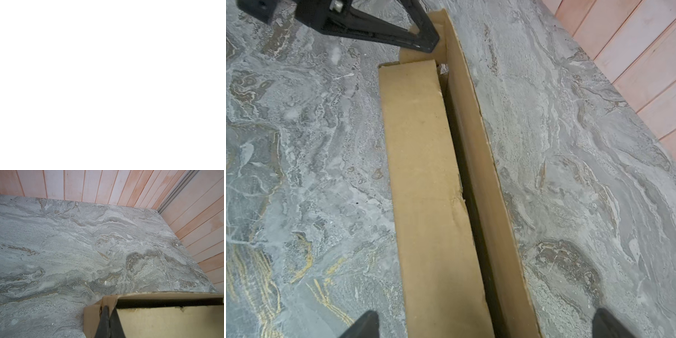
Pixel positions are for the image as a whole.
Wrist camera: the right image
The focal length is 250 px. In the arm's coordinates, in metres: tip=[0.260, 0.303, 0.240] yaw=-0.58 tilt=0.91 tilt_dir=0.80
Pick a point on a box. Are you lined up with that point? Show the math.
Box: pixel (424, 195)
Going straight down, the gripper lands at: (457, 315)
Gap right in the picture ≈ -0.026 m
Gap up in the picture ≈ 0.069 m
Picture right, in the arm's axes = (cos(yaw), sin(yaw)) = (cos(-0.58), sin(-0.58)) = (0.836, -0.548)
Picture up, in the arm's axes = (-sin(yaw), cos(yaw)) = (0.548, 0.836)
Move = gap right × picture right + gap up × picture up = -0.026 × (0.836, -0.548) + 0.069 × (0.548, 0.836) = (0.016, 0.072) m
Target = tip + move = (0.260, 0.303) + (0.016, 0.072) = (0.276, 0.375) m
Distance to move = √(0.016² + 0.072²) = 0.074 m
Lined up (within 0.02 m)? 0.074 ≥ 0.02, so no
